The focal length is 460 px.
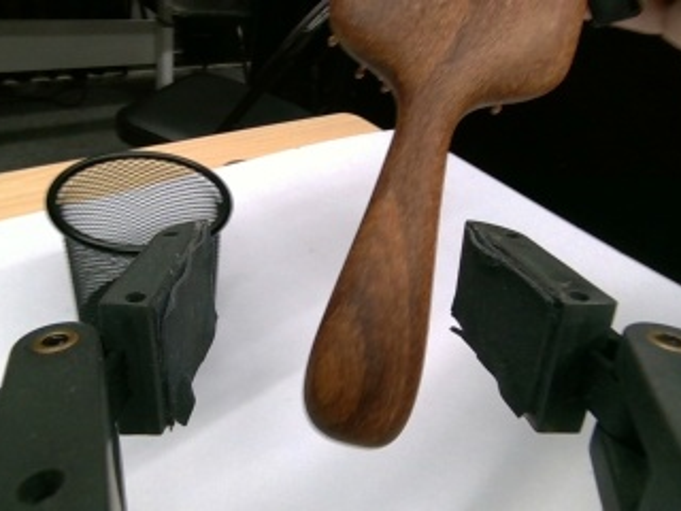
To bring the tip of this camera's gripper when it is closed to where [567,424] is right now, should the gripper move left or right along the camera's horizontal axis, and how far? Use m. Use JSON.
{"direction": "right", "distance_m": 0.038}

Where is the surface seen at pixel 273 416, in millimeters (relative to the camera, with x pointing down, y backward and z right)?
(91, -257, -38)

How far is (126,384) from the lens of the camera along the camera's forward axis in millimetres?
75

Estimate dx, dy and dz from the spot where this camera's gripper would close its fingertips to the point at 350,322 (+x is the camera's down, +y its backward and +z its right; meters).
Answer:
(0.011, -0.007, 0.001)

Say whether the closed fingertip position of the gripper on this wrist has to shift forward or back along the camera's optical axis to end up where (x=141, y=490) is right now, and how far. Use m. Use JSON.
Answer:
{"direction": "forward", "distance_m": 0.097}

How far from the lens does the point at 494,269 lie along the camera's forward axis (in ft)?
0.302

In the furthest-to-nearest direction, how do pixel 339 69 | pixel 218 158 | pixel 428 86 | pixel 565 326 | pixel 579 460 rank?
pixel 339 69 > pixel 218 158 > pixel 579 460 > pixel 428 86 > pixel 565 326

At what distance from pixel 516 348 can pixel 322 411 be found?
0.170ft

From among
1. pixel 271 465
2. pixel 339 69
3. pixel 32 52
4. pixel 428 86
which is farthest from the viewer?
pixel 32 52

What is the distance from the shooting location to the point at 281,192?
0.432 meters

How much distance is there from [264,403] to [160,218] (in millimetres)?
123

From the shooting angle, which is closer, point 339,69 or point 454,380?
point 454,380

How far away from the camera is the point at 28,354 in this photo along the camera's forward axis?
2.60 inches

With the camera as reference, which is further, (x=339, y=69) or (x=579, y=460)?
(x=339, y=69)

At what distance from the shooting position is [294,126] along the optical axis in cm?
60.1

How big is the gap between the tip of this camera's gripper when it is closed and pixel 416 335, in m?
0.024

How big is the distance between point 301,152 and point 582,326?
1.479ft

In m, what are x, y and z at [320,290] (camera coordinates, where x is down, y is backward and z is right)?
(0.026, -0.344, -0.016)

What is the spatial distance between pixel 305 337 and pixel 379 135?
358mm

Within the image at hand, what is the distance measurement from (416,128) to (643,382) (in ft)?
0.300

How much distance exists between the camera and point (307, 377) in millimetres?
121

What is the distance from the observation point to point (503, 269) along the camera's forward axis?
90 millimetres

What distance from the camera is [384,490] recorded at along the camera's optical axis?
24.2cm

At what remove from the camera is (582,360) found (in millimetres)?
79

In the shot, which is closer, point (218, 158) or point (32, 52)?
point (218, 158)

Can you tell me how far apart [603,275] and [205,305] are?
1.474 ft

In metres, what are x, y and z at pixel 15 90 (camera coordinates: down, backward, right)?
(-0.653, -1.707, -1.282)
